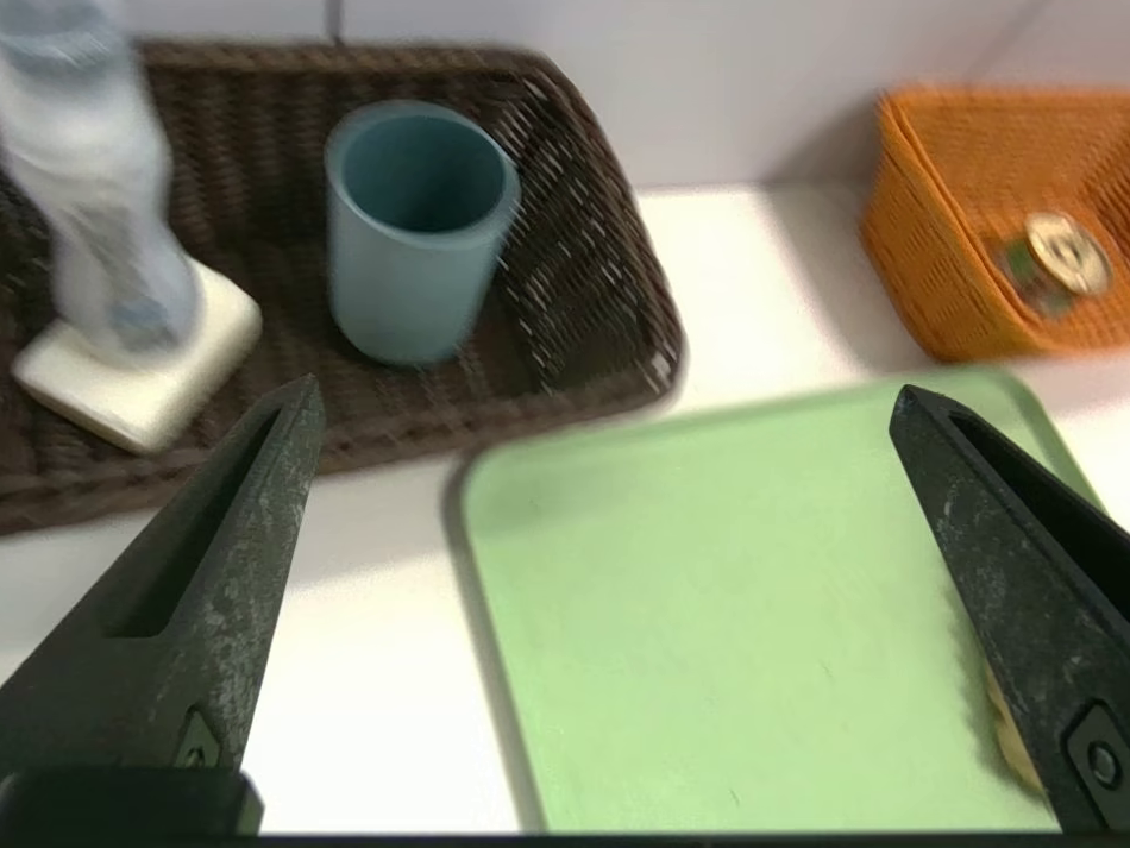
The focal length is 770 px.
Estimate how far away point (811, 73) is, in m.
0.452
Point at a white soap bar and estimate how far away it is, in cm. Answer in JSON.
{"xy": [132, 406], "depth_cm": 30.7}
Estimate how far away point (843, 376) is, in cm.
46.3
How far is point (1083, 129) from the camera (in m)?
0.539
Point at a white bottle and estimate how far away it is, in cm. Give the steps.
Pixel: (68, 112)
Edges: (20, 187), (164, 138)
Size in pixels = √((164 − 20)² + (187 − 138)²) = 152 px
Real size ≈ 4.5 cm
Distance = focal length × real size / size in pixels = 770 × 4.5 / 152 = 22.8 cm
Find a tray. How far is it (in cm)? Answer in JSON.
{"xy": [740, 671], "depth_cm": 36.1}
